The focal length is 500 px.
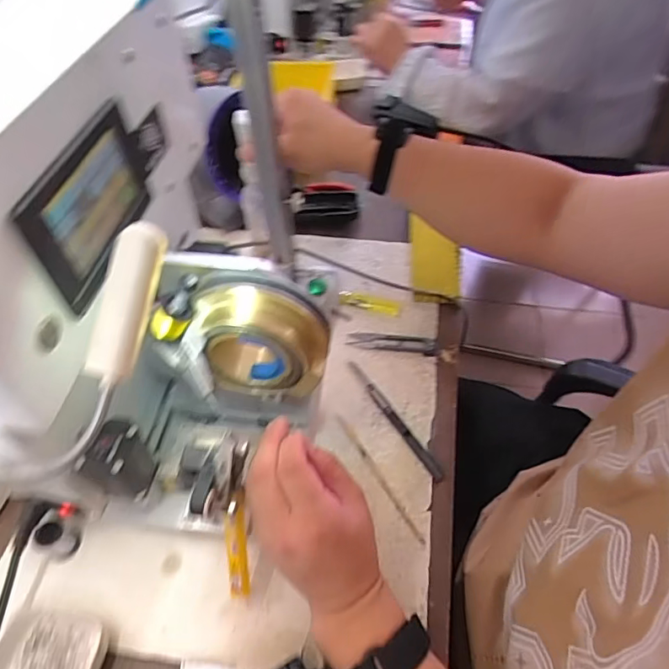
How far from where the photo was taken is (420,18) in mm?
1098

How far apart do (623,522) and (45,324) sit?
40.8 centimetres

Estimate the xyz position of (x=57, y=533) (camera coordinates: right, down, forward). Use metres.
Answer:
(-0.247, 0.178, 0.445)

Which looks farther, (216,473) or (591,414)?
(591,414)

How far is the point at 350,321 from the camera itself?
626 millimetres

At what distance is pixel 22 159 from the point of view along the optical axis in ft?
0.890

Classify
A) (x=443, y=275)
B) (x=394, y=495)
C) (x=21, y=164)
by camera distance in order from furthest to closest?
(x=443, y=275) > (x=394, y=495) > (x=21, y=164)

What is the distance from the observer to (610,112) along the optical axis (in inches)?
35.48

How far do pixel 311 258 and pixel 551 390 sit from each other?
0.360 meters

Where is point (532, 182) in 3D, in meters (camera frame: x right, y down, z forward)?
(0.195, -0.150, 0.491)

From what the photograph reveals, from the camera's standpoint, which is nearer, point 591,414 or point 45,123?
point 45,123

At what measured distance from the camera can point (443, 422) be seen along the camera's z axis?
534 millimetres

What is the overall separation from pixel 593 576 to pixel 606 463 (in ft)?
0.276

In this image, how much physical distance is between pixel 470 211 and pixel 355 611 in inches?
15.23

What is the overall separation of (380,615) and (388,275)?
426mm

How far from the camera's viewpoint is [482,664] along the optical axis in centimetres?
42.3

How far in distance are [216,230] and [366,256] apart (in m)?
0.226

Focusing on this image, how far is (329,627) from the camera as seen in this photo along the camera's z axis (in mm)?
355

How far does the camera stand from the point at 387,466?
505mm

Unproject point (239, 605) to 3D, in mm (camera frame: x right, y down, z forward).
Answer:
(-80, 228, 420)

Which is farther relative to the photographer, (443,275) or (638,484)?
(443,275)

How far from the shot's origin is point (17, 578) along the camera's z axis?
0.415m

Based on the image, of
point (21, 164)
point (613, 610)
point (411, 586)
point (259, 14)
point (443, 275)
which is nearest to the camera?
point (21, 164)
